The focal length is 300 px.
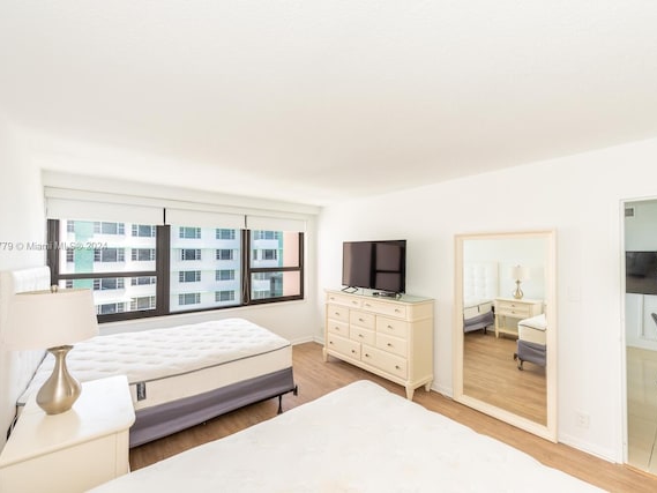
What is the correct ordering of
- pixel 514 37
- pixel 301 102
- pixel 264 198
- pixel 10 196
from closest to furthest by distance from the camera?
pixel 514 37
pixel 301 102
pixel 10 196
pixel 264 198

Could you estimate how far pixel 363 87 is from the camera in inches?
56.6

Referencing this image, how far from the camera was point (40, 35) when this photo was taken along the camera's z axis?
1093mm

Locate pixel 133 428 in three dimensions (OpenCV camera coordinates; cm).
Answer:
(-141, 132, 215)

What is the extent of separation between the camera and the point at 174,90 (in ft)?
4.87

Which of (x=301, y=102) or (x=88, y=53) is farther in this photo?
(x=301, y=102)

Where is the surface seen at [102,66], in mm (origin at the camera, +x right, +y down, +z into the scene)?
(-975, -777, 1283)

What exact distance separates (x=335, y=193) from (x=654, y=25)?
3180 millimetres

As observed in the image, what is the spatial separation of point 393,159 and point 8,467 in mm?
2834

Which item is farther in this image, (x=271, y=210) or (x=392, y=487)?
(x=271, y=210)

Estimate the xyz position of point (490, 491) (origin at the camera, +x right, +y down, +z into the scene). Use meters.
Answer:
(0.63, 0.95, 1.14)

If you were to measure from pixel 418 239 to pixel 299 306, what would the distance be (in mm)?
2442

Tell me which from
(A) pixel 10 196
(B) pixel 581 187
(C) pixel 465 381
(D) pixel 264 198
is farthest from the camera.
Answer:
(D) pixel 264 198

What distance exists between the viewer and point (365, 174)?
3064 millimetres

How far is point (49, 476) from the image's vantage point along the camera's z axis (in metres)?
1.29

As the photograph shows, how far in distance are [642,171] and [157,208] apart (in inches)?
183

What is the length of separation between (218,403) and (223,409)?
2.7 inches

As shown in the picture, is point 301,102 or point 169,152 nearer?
point 301,102

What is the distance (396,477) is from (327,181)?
9.03 ft

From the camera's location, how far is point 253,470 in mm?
1268

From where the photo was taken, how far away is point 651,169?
205 centimetres

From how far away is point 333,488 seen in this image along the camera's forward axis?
1163 millimetres

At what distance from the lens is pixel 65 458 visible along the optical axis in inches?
52.1
